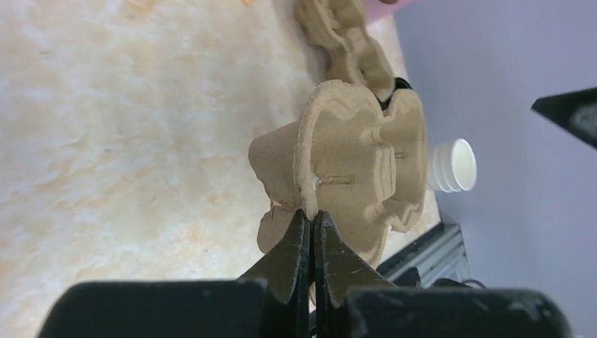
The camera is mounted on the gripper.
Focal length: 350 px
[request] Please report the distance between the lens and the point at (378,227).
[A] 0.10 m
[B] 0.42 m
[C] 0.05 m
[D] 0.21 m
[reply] [D]
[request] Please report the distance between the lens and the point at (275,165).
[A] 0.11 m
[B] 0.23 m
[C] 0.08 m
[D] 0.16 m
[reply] [D]
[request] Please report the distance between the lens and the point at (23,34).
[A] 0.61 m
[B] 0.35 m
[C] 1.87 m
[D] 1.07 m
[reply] [B]
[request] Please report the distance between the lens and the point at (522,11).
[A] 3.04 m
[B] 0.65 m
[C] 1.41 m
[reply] [B]
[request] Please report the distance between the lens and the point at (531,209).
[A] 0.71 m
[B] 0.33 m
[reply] [A]
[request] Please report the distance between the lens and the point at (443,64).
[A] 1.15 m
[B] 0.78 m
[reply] [B]
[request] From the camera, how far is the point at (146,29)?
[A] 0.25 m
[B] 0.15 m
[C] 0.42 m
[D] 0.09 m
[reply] [C]
